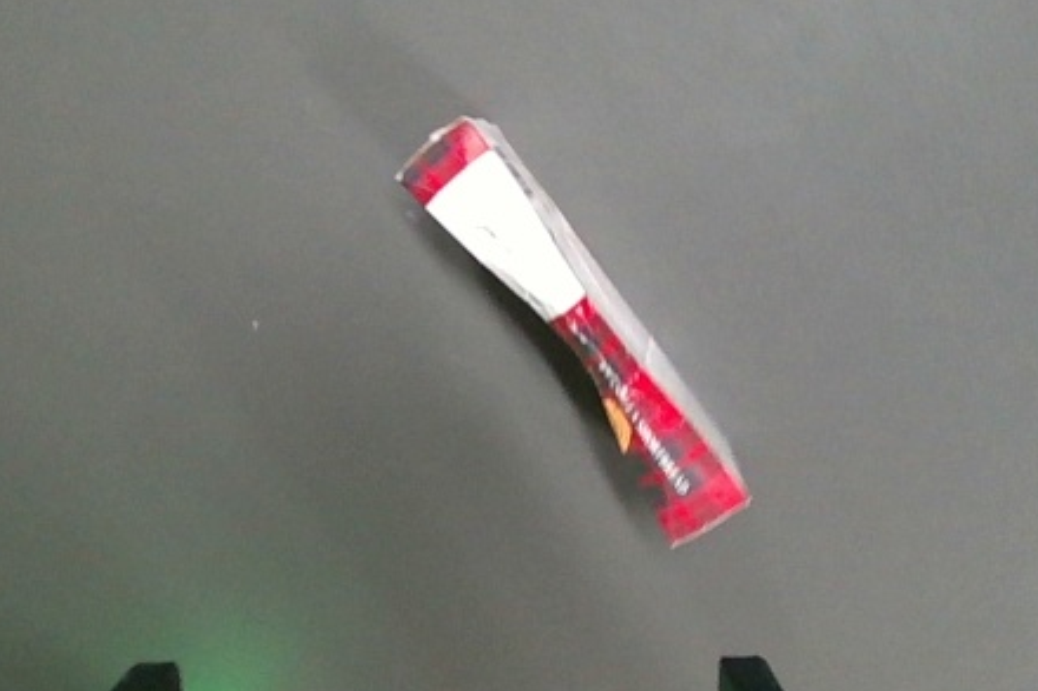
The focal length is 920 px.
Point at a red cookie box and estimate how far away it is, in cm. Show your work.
Pixel: (576, 328)
Opposite edges: (431, 133), (722, 519)
Size in pixels = sqrt((722 - 431)^2 + (519 - 133)^2) = 483 px
Actual size: about 21.4 cm
Distance from the camera = focal length * actual size / size in pixels = 920 * 21.4 / 483 = 40.8 cm
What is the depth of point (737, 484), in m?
0.407
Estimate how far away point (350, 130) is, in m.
0.493
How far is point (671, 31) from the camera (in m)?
0.459
